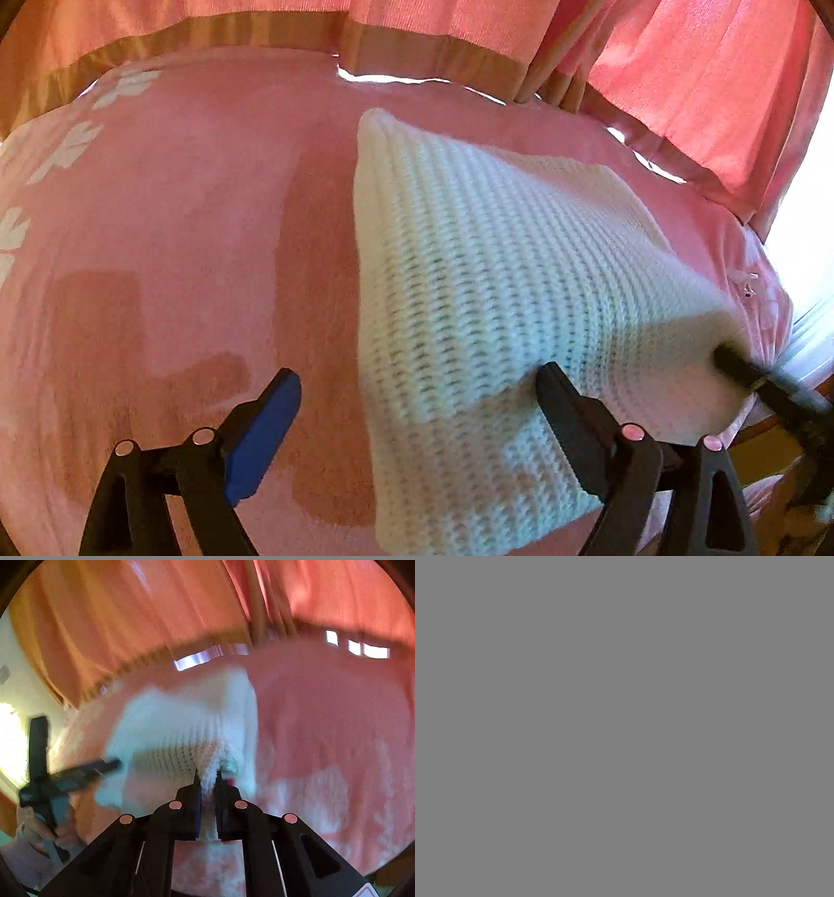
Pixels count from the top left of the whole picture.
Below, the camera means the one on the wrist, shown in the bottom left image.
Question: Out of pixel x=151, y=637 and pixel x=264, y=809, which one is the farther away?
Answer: The more distant is pixel x=151, y=637.

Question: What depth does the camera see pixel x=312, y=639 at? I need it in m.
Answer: Approximately 0.353 meters.

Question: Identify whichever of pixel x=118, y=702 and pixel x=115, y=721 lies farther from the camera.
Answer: Pixel x=118, y=702, it's more distant.

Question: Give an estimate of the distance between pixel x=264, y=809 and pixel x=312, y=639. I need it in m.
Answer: Estimated: 0.496 meters.

